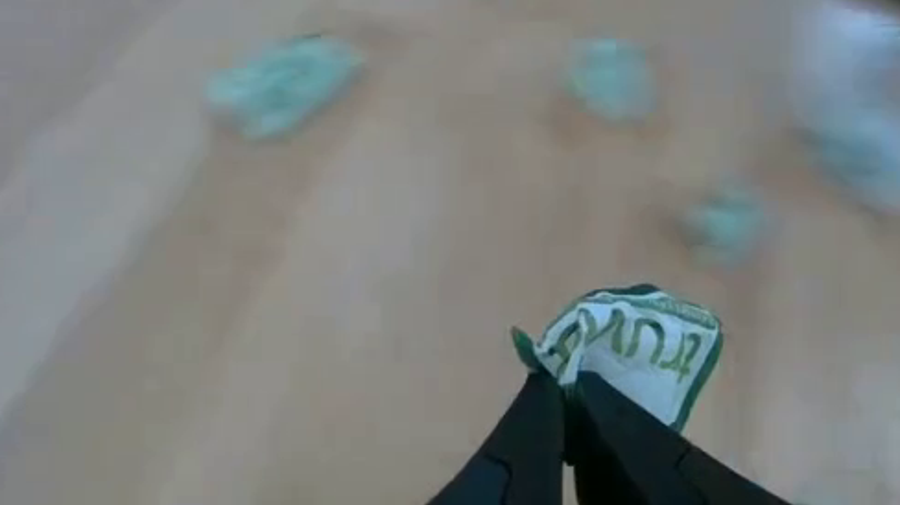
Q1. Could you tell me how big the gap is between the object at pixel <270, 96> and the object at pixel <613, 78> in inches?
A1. 4.2

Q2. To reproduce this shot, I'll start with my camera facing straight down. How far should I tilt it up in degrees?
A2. 32

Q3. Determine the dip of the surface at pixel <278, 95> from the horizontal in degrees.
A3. 7

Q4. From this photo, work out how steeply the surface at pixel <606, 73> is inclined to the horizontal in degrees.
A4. 2

